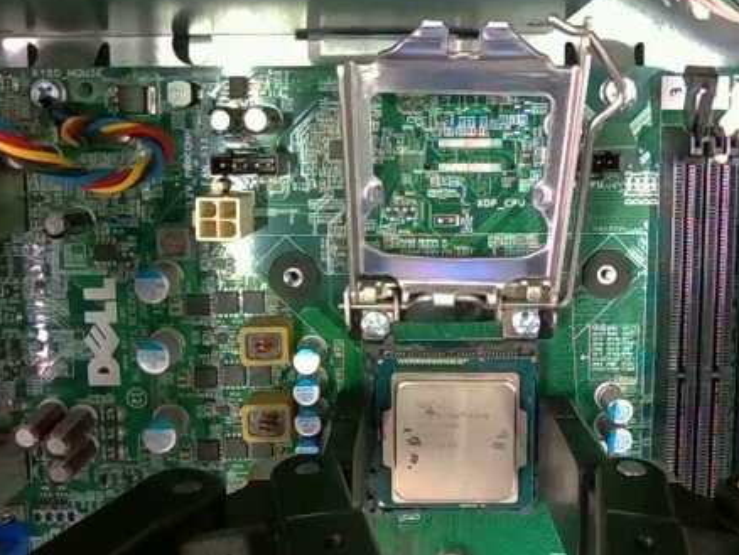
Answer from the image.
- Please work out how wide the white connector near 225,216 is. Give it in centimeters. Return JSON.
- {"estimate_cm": 1.3}
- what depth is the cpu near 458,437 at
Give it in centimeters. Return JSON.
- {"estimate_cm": 15.7}
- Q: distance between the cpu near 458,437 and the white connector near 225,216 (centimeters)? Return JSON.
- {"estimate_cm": 7.4}
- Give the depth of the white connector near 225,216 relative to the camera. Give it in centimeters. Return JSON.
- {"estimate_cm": 14.8}
